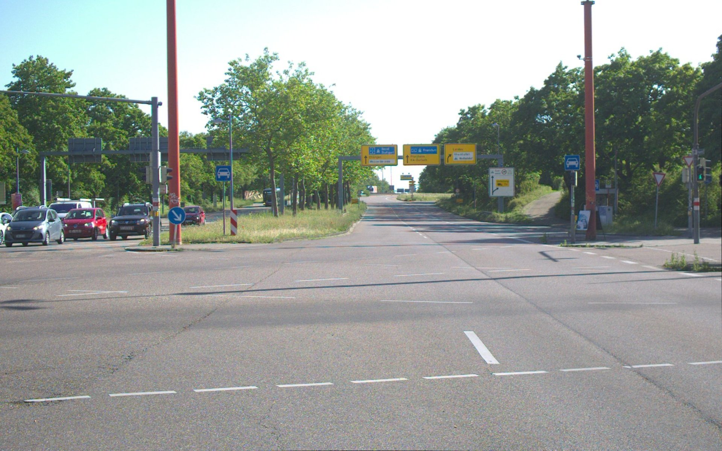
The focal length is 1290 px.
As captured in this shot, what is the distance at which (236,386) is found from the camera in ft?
36.4

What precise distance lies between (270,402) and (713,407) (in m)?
3.47

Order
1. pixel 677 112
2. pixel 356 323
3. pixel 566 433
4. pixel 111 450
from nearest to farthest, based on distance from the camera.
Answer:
pixel 111 450, pixel 566 433, pixel 356 323, pixel 677 112

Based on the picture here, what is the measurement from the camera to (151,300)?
2052 cm

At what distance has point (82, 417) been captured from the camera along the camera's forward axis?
9.50 meters

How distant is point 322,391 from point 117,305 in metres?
9.15

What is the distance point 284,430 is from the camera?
9041 mm

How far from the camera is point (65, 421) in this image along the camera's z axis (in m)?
9.42

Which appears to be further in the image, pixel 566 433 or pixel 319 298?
pixel 319 298

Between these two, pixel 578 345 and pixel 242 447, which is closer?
pixel 242 447

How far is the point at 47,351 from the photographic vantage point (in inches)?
529

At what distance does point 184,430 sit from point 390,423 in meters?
1.49

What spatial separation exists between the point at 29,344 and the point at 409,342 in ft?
13.8

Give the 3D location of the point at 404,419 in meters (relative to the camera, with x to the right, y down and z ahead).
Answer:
(0.34, 1.45, 9.47)

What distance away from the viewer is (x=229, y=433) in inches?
350

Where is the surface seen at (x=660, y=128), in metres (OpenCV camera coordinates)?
(17.67, -5.37, 75.54)

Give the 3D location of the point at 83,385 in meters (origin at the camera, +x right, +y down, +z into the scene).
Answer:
(-2.40, 1.42, 11.23)

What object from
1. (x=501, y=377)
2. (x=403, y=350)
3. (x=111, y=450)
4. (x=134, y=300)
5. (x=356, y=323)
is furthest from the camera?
(x=134, y=300)

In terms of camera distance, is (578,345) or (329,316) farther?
(329,316)

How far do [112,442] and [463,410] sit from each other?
278cm

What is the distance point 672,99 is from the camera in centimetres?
7234

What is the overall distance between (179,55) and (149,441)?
40338mm

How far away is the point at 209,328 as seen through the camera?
52.7 feet
